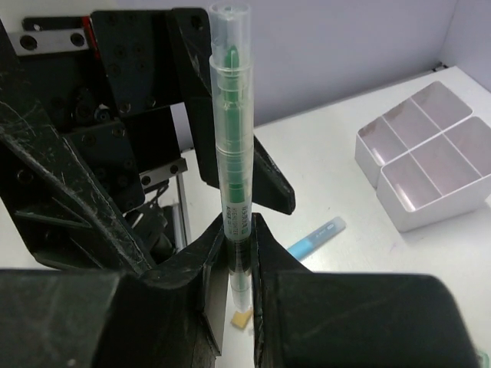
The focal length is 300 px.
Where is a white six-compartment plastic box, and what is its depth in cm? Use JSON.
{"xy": [423, 153], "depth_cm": 48.3}
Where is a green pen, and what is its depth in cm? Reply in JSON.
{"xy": [231, 60], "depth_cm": 7.4}
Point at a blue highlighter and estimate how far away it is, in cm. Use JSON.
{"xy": [304, 247], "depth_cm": 50.6}
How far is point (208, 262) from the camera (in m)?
0.085
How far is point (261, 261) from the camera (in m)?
0.087
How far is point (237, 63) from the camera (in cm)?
7.4
